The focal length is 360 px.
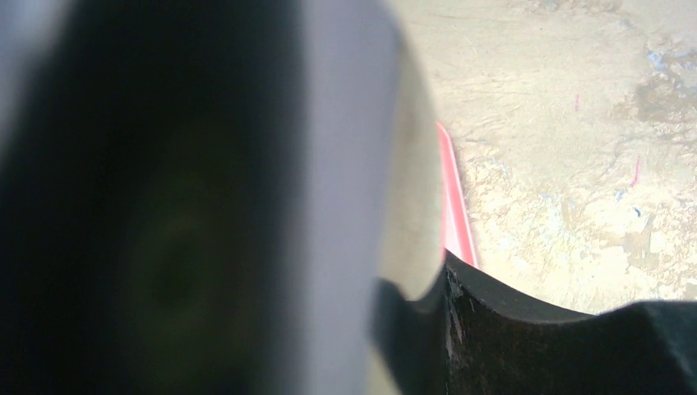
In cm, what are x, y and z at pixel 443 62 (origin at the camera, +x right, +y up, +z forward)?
(8.2, 13.1, 33.1)

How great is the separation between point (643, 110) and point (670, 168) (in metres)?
0.054

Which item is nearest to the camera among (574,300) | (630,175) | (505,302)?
(505,302)

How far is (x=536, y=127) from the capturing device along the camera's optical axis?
29.9cm

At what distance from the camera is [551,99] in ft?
1.007

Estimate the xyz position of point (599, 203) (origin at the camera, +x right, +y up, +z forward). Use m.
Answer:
(0.188, 0.000, 0.272)

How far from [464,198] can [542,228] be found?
6.1 centimetres

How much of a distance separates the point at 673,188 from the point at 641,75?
106mm

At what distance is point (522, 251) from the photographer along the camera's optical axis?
26.5 cm

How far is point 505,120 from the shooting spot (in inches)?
11.97

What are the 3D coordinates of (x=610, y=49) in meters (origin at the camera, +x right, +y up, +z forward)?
(0.231, 0.139, 0.319)

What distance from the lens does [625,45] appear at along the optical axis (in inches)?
12.55

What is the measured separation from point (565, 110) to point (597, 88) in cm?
3.7

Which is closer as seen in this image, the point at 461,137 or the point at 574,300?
the point at 574,300

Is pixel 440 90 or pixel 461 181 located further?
pixel 440 90

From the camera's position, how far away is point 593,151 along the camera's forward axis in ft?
0.942

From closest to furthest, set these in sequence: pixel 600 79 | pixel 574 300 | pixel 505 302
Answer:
pixel 505 302 < pixel 574 300 < pixel 600 79

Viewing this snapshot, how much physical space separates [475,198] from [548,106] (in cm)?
10.9

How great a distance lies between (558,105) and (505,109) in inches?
1.75

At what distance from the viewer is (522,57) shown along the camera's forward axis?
32.5 centimetres

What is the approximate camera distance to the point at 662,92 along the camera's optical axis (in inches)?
11.78

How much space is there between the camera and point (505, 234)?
0.889ft

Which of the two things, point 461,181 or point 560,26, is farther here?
point 560,26
